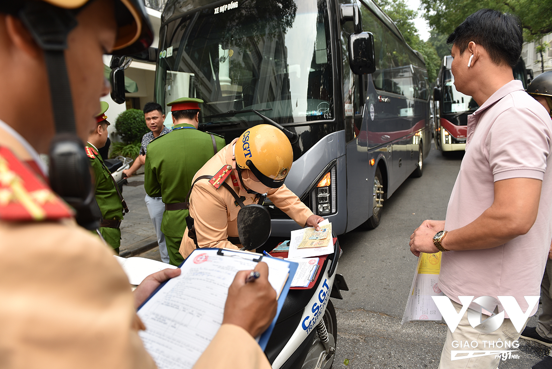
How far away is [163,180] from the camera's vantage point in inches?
146

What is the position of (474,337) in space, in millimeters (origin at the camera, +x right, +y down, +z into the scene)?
(926, 714, 1655)

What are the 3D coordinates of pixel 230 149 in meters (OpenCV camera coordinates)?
(-0.32, -0.25, 2.51)

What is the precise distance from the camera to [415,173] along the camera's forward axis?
10.4 metres

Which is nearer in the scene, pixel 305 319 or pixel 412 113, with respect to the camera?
pixel 305 319

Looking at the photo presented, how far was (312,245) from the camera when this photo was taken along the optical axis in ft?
7.55

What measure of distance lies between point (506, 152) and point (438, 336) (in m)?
2.20

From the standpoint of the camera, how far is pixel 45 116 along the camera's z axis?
1.98 feet

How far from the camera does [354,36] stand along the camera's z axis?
4.04m

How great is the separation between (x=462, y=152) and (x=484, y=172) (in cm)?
1511

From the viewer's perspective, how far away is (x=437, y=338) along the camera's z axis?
301cm

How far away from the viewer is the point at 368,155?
5.30 m

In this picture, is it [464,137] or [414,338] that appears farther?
[464,137]

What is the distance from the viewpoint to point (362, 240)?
5.46m

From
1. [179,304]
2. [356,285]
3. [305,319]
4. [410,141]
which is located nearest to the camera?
[179,304]

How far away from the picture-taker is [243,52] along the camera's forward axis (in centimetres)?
449

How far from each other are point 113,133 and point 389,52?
10.4 metres

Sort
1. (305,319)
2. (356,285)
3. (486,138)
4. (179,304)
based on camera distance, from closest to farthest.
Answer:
(179,304) < (486,138) < (305,319) < (356,285)

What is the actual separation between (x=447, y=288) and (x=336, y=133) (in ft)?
8.93

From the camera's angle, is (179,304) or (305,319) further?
(305,319)

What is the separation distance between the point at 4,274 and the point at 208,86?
14.8 ft

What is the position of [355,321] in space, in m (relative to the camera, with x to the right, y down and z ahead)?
(0.76, 1.29, 3.35)

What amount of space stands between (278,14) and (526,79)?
12981mm
